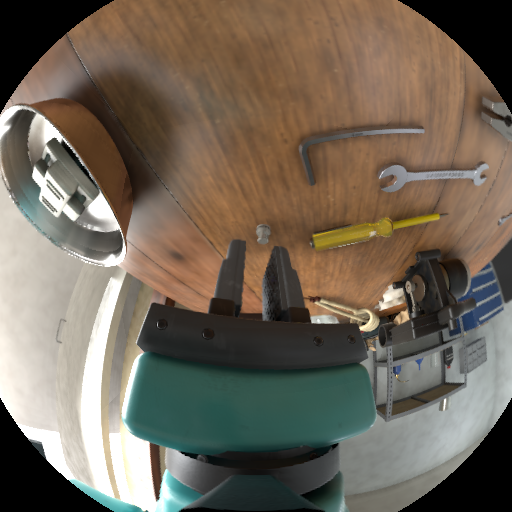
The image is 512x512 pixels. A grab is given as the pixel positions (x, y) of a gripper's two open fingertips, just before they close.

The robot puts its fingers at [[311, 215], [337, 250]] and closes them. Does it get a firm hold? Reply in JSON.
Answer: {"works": true}

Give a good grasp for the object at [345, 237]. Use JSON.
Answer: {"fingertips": [[362, 204], [365, 243]]}

